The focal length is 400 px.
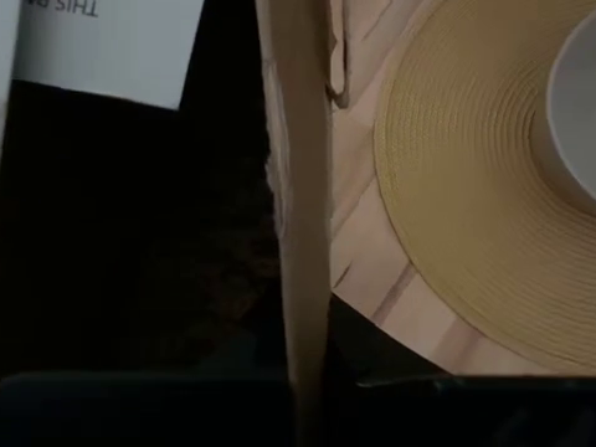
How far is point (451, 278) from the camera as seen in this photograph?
32.8cm

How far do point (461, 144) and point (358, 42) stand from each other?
0.123 m

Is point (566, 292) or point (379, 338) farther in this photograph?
point (566, 292)

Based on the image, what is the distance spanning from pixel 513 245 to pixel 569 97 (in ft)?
0.400

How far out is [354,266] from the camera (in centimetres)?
33.1

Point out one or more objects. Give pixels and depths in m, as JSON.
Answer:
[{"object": "thin cardboard wall", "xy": [296, 309], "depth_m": 0.072}]

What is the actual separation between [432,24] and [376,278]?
22.2 centimetres

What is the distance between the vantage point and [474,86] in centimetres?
34.6

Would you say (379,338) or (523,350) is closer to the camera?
(379,338)

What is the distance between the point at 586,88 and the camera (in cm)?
33.1

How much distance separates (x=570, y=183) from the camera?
0.292 meters

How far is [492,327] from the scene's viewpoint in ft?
1.060

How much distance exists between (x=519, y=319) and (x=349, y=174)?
0.567 feet

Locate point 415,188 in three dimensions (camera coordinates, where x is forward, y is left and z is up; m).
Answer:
(0.336, -0.094, 0.029)

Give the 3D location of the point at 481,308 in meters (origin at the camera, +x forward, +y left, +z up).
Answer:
(0.325, -0.142, -0.066)

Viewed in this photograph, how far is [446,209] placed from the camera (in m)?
0.334

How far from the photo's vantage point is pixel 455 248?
13.00 inches
